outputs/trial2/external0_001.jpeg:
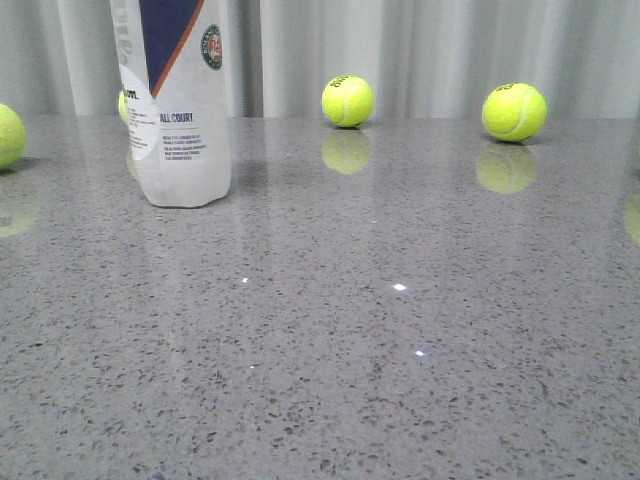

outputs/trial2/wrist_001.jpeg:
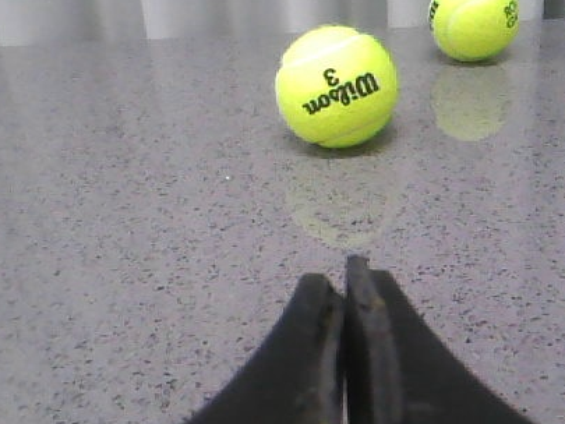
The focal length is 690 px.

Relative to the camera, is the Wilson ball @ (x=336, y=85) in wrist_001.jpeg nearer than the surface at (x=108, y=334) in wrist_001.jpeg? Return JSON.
{"answer": false}

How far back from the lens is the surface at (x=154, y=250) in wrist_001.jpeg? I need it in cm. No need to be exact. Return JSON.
{"answer_cm": 30}

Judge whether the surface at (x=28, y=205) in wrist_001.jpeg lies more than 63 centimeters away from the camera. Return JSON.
{"answer": false}

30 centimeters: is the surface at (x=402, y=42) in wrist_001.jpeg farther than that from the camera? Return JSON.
{"answer": true}

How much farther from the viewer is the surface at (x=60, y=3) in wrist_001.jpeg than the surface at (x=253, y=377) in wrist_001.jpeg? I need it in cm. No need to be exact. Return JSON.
{"answer_cm": 57}

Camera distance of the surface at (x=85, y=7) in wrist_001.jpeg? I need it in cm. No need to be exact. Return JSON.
{"answer_cm": 66}

